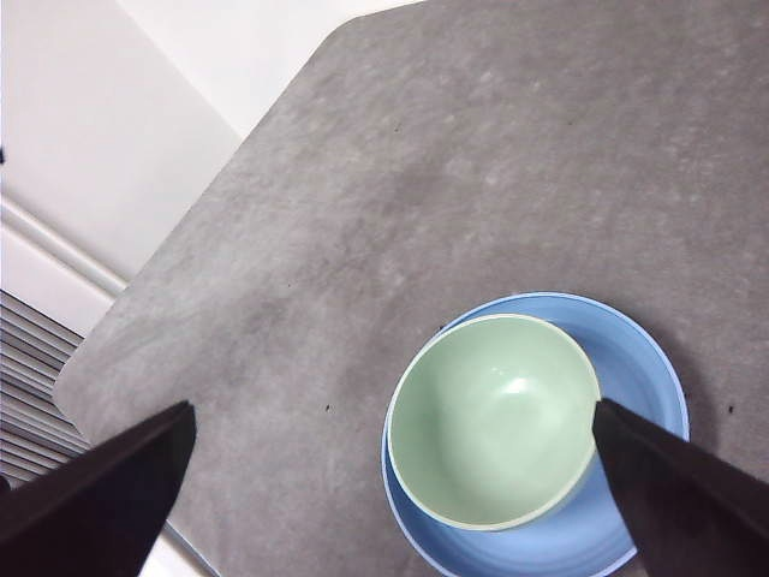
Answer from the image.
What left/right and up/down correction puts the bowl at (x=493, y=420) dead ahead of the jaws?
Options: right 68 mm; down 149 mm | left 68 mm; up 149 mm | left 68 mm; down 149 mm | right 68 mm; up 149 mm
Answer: right 68 mm; down 149 mm
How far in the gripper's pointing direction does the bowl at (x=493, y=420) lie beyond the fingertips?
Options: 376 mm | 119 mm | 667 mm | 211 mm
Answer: 211 mm
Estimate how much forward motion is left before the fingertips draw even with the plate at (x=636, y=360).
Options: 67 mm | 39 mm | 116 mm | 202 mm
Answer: 202 mm
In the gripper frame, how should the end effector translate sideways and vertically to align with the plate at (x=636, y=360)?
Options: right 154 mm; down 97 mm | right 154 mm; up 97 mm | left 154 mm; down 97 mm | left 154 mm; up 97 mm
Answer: right 154 mm; down 97 mm
